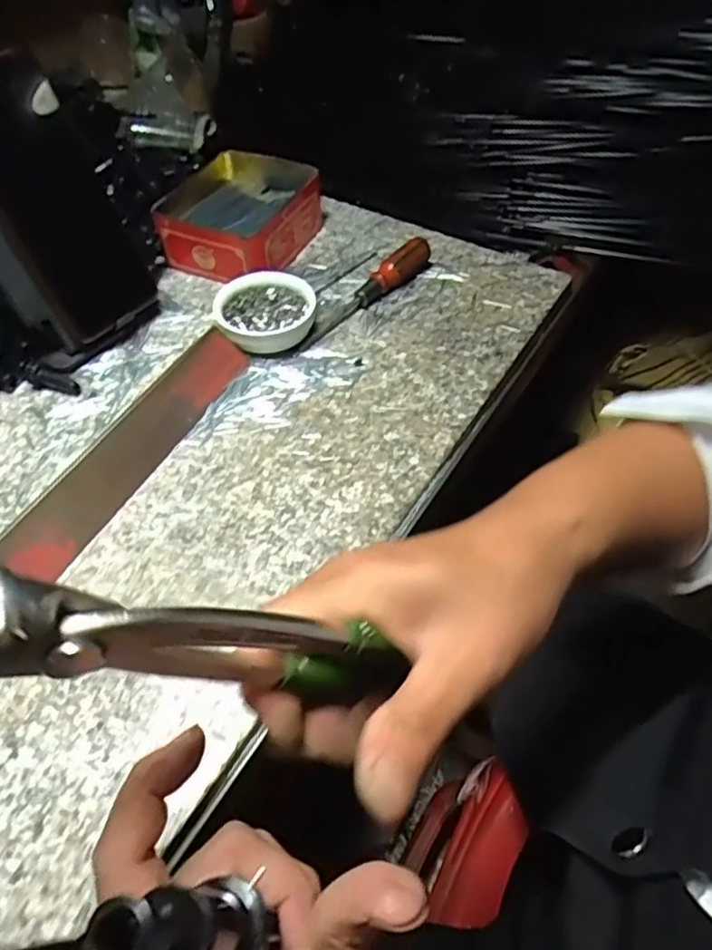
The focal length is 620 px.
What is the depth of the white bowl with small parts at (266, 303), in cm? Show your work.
Opposite edges: (211, 313), (316, 313)
Real span across the line of sight ≈ 7.7 cm
Apparent span = 316 - 211 = 105 px
Depth = focal length · real span / apparent span = 620 · 7.7 / 105 = 45.5 cm
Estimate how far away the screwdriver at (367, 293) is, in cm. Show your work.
Opposite edges: (295, 352), (428, 245)
Real span across the line of sight ≈ 13.1 cm
Apparent span = √((428 - 295)² + (352 - 245)²) = 171 px
Depth = focal length · real span / apparent span = 620 · 13.1 / 171 = 47.5 cm
